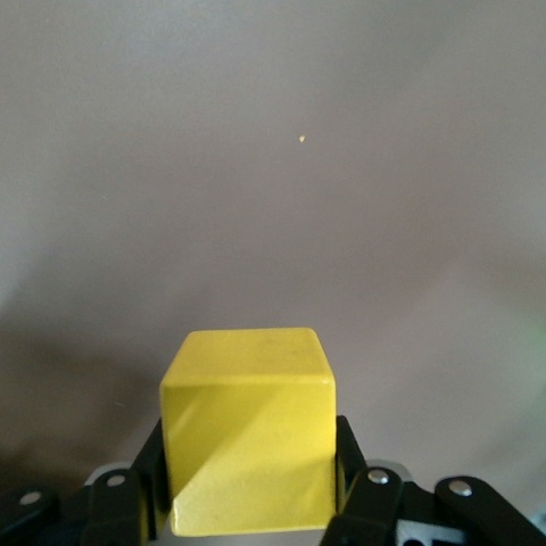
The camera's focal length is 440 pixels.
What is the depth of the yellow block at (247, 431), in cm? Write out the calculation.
Real size: about 5.1 cm
Edge pixels: (163, 436), (336, 426)
Size in pixels = sqrt((336 - 163)^2 + (436 - 426)^2) = 173 px
Distance = focal length * real size / size in pixels = 440 * 5.1 / 173 = 13.0 cm
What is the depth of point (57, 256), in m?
0.37
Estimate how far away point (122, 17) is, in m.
0.31
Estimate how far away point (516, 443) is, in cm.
63.6
